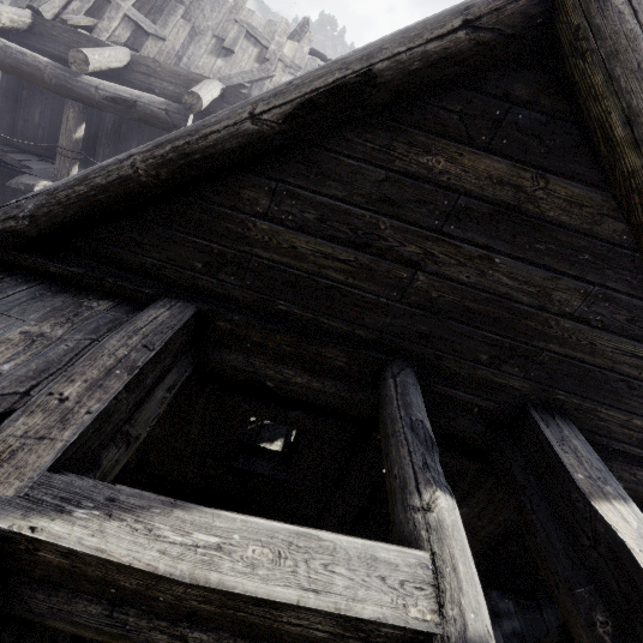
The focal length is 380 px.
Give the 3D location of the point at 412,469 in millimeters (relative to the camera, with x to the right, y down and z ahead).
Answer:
(595, 984, 2497)

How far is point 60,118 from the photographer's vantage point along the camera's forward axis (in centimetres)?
1006

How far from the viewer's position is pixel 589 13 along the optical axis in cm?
241

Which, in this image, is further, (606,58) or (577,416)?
(577,416)

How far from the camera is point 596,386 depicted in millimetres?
3903

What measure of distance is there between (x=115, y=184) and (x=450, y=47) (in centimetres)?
281

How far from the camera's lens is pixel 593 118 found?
2.44 m

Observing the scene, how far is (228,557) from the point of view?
5.45 feet

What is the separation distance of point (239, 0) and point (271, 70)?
332 centimetres

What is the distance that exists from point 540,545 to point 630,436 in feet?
6.08

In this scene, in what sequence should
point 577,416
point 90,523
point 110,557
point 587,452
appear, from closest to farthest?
1. point 110,557
2. point 90,523
3. point 587,452
4. point 577,416

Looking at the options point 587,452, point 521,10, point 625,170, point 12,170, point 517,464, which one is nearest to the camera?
point 625,170

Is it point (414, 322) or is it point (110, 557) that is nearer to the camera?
point (110, 557)

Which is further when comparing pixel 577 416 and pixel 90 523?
pixel 577 416

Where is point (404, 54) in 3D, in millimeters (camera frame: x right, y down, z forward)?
(581, -1868, 2848)

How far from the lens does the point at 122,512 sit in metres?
1.73

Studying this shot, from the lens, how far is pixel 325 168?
3.40 metres

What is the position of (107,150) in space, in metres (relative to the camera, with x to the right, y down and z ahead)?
(-5.69, -4.50, 10.30)

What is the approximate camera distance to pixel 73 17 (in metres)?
10.0

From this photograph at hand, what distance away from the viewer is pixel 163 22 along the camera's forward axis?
1127 cm

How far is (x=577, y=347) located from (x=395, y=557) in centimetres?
297

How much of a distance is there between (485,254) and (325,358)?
1762 mm

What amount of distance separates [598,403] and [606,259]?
1.50 metres
